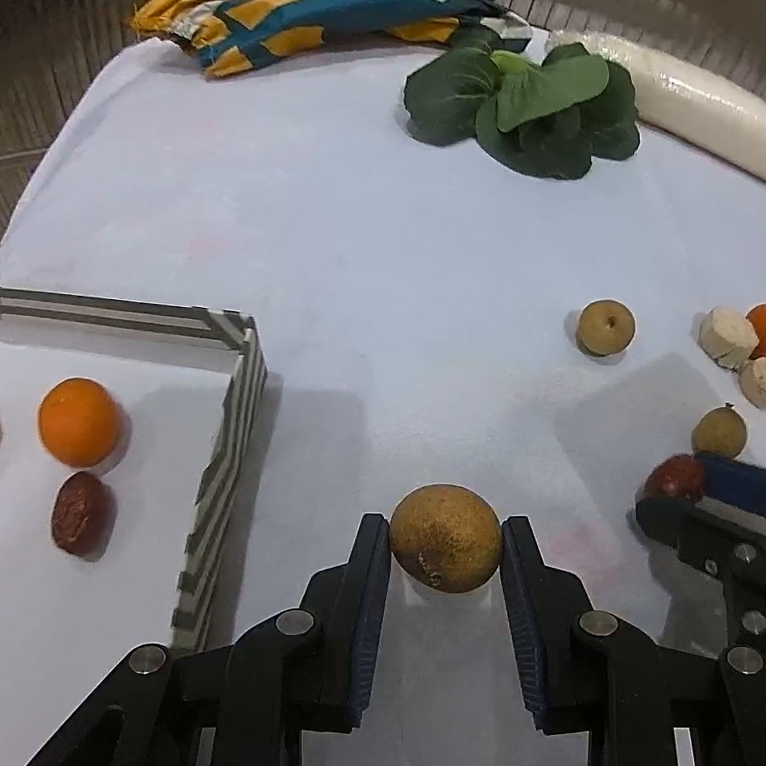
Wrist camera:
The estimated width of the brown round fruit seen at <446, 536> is 2.6 centimetres.
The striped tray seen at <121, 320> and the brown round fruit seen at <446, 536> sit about 13.8 centimetres from each other.
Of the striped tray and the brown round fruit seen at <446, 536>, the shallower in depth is the brown round fruit.
